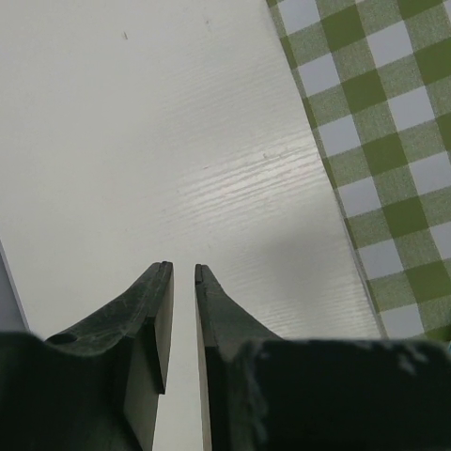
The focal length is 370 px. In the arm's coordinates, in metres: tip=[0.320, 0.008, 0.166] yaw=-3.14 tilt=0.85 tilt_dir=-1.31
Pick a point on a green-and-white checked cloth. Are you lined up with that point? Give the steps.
Green-and-white checked cloth: pixel (391, 72)
Going straight down, the gripper lands at: (245, 235)
Error right in the image ~ 0.102 m
Error up in the image ~ 0.119 m
Image right, in the arm's axes = (cos(yaw), sin(yaw)) = (cos(-3.14), sin(-3.14)) = (-1.000, -0.002)
Image up, in the arm's axes = (-sin(yaw), cos(yaw)) = (0.002, -1.000)
Move = error right * image right + error up * image up = 0.102 * (-1.000, -0.002) + 0.119 * (0.002, -1.000) = (-0.102, -0.119) m
Target = tip + move = (0.320, 0.008) + (-0.102, -0.119) = (0.218, -0.111) m
Distance to move = sqrt((-0.102)**2 + (-0.119)**2) = 0.157 m
Lined up (within 0.02 m)? 0.157 >= 0.02, so no
